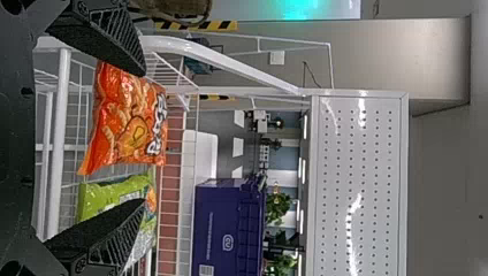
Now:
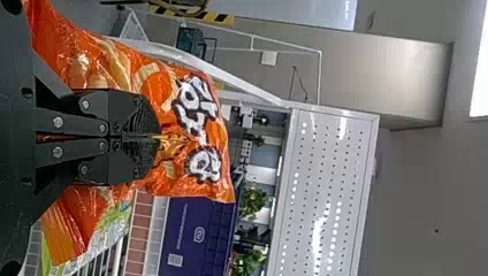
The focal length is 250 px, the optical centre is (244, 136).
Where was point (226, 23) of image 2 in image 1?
[230, 29]
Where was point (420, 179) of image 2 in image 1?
[453, 164]
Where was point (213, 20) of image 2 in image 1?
[217, 28]
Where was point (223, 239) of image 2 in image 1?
[253, 245]
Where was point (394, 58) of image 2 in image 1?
[407, 40]
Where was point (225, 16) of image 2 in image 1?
[228, 23]
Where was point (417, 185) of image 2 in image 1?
[450, 170]
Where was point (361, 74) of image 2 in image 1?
[375, 61]
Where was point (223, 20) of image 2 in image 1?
[227, 26]
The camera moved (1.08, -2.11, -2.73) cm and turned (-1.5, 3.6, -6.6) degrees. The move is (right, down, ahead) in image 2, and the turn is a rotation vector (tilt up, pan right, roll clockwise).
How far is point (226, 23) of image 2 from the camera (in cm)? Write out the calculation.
Same point in image 1: (230, 29)
Lens distortion: small
Without the rotation = (230, 29) rotated by (1.5, -3.6, 6.6) degrees = (227, 19)
Disparity in y = 19 - 23 = -4 px, too small to triangulate
Estimated depth ~ 226.0 cm
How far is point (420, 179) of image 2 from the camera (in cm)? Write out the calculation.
Same point in image 1: (453, 164)
Lens distortion: small
Without the rotation = (453, 164) rotated by (1.5, -3.6, 6.6) degrees = (423, 178)
Disparity in x = 423 - 420 = 3 px, too small to triangulate
Estimated depth ~ 222.3 cm
